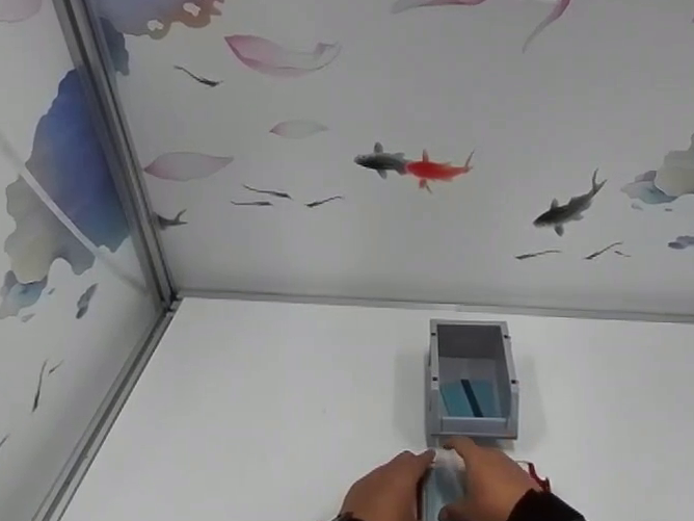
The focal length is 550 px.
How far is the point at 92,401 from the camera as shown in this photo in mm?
944

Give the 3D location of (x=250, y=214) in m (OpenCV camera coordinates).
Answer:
(-0.167, -0.081, 1.003)

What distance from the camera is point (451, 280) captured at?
1.02 meters

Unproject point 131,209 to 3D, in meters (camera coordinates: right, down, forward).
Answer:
(-0.356, -0.085, 0.977)

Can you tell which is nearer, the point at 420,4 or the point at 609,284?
the point at 420,4

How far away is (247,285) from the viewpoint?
1108 mm

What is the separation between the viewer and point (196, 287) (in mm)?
1121

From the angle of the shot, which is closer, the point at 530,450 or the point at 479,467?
the point at 479,467

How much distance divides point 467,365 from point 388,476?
0.28 m

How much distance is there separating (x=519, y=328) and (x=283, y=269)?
1.493 ft

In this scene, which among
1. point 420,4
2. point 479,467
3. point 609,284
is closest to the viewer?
point 479,467

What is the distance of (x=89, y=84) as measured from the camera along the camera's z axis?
836mm

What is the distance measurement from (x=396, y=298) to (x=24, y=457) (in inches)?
24.58

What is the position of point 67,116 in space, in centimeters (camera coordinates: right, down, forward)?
(-37.8, -19.7, 80.7)

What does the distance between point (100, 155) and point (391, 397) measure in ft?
1.90

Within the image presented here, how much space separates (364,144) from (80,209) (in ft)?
1.40

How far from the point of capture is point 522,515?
55.8 centimetres

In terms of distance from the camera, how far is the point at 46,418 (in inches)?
31.96

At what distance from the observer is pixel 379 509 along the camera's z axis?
61.4 cm

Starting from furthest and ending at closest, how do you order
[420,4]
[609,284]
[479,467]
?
[609,284]
[420,4]
[479,467]

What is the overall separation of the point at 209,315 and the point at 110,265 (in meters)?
0.18

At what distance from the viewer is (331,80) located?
0.83 metres
